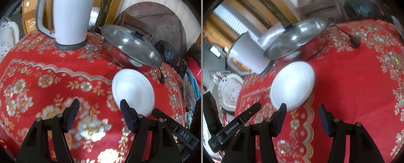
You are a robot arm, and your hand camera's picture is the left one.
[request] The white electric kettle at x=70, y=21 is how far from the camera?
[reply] Approximately 0.169 m.
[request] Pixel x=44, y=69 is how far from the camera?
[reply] Approximately 0.192 m.
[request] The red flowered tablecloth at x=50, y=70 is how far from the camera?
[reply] Approximately 0.195 m.
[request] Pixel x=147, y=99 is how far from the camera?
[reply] Approximately 0.187 m.
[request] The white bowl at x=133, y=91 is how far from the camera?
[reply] Approximately 0.206 m.
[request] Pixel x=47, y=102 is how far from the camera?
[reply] Approximately 0.151 m.
